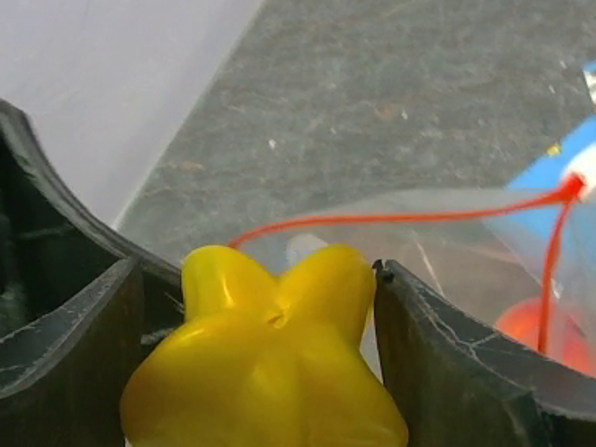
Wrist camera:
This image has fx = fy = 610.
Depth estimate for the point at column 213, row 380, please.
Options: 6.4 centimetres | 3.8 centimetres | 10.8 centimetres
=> 10.8 centimetres
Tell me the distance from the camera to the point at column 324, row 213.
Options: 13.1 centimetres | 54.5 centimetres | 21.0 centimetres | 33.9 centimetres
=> 54.5 centimetres
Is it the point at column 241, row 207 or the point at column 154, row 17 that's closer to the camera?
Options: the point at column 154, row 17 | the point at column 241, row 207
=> the point at column 241, row 207
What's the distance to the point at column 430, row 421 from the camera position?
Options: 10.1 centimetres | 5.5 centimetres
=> 10.1 centimetres
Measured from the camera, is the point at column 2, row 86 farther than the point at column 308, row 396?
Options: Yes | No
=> Yes
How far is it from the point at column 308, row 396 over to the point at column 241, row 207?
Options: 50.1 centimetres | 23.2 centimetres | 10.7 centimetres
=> 50.1 centimetres
